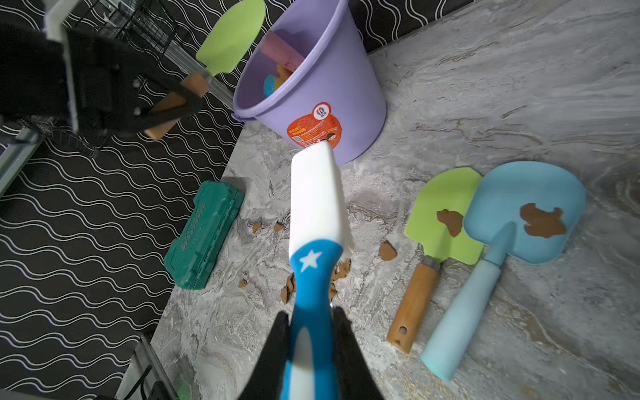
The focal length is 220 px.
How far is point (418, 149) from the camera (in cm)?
31.4
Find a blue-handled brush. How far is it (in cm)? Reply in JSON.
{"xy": [317, 197], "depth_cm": 14.1}
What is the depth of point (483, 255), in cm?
22.4
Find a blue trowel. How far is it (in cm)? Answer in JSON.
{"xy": [517, 185], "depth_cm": 21.9}
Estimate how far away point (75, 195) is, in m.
0.533
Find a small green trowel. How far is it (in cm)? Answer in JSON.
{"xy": [447, 215], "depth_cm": 25.3}
